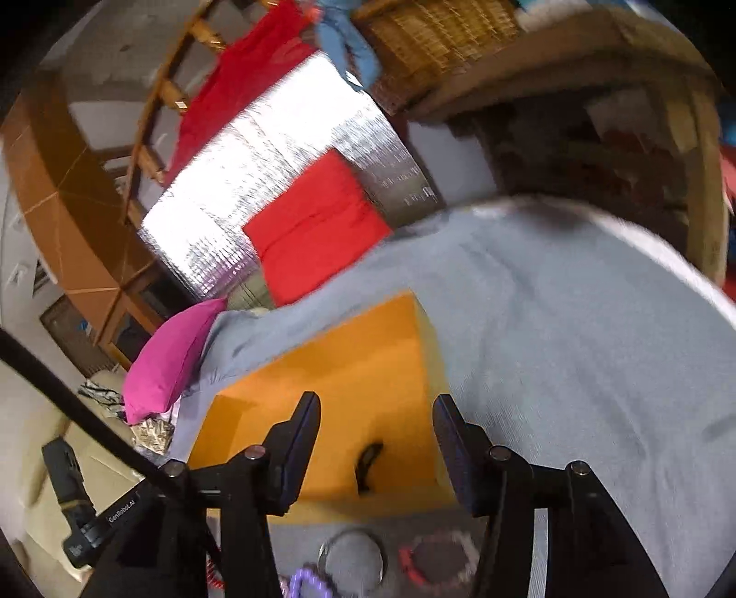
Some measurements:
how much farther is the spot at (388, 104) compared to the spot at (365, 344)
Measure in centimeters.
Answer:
15.6
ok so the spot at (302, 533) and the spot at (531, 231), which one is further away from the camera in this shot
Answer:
spot at (531, 231)
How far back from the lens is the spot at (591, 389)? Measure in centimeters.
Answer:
16.1
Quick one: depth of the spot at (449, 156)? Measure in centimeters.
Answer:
79.6
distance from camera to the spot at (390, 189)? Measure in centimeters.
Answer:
84.3
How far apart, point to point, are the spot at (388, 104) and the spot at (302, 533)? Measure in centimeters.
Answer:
75.7
